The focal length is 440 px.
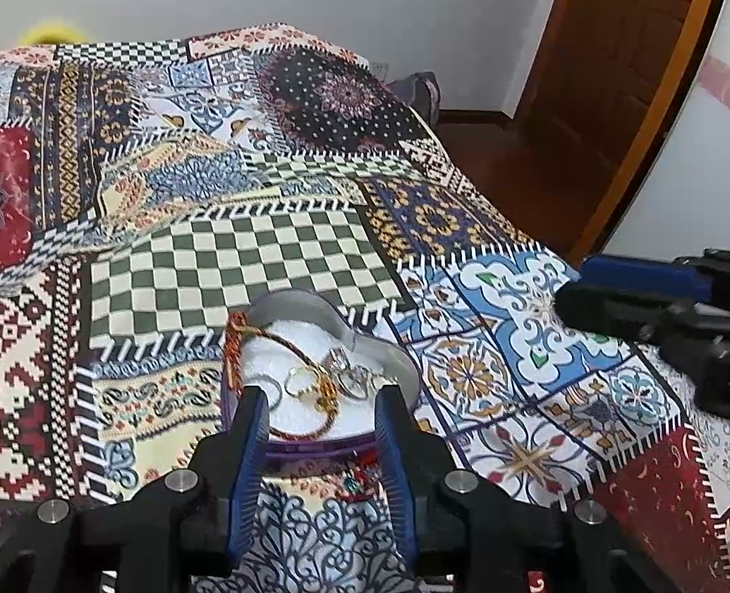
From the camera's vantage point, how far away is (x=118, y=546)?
60 millimetres

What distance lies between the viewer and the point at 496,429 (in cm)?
23.9

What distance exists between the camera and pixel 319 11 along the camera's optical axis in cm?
129.7

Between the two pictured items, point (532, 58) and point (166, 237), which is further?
point (532, 58)

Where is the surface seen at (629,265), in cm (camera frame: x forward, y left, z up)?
(15.4, -10.9, 1.2)

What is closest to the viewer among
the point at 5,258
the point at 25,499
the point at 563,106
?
the point at 25,499

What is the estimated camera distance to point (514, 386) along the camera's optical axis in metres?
0.26

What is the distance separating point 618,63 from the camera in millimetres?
1424

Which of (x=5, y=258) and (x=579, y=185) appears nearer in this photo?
(x=5, y=258)

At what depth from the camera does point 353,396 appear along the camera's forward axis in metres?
0.21

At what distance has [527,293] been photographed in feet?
1.08

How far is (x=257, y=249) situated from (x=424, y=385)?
0.15m

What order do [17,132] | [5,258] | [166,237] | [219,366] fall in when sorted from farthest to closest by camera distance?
[17,132] > [5,258] > [166,237] > [219,366]

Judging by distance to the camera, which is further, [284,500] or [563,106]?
[563,106]

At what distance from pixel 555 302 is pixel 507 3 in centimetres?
208.3

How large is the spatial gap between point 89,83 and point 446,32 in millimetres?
1609

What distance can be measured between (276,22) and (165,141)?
3.648ft

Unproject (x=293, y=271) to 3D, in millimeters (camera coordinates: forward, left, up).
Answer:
(292, 49, 17)

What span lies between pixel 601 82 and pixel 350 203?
181.3 centimetres

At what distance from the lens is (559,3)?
156.7cm

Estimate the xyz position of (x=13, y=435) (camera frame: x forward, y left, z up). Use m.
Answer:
(0.167, 0.187, -0.077)

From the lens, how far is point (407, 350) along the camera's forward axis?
0.876 ft

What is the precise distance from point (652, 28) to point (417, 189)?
1.71 m
